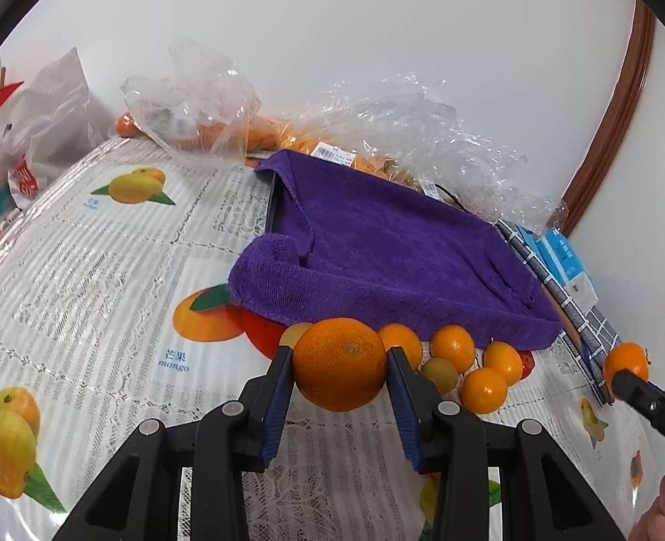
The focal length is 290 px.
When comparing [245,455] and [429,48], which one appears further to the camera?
[429,48]

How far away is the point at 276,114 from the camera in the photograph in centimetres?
39.9

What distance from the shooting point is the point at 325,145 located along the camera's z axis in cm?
38.0

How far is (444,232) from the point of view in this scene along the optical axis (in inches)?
14.25

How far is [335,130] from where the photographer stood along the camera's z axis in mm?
400

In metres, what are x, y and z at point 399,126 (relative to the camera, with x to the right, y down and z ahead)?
(0.108, -0.237, 0.420)

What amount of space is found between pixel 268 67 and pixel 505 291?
469 millimetres

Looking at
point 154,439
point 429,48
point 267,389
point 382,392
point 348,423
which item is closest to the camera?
point 154,439

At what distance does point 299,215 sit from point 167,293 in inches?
4.89

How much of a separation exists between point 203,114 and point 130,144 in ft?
0.450

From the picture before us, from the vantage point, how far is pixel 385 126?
416mm

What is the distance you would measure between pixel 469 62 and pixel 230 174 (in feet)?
1.505

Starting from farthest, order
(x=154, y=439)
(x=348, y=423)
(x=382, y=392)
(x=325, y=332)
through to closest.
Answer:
(x=382, y=392) > (x=348, y=423) > (x=325, y=332) > (x=154, y=439)

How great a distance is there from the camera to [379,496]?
105 millimetres

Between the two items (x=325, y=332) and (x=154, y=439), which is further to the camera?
(x=325, y=332)

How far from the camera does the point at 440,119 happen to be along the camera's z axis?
0.430 metres

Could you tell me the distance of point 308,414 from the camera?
131mm

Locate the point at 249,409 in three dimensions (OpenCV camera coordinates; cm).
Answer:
(-2.5, 4.2, 7.6)

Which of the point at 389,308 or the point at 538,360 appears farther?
the point at 538,360

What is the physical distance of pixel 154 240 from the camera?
18.0 centimetres

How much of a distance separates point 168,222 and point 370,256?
175mm

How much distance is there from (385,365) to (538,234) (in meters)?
0.570

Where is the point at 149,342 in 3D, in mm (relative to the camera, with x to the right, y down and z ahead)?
(-97, 37, 126)
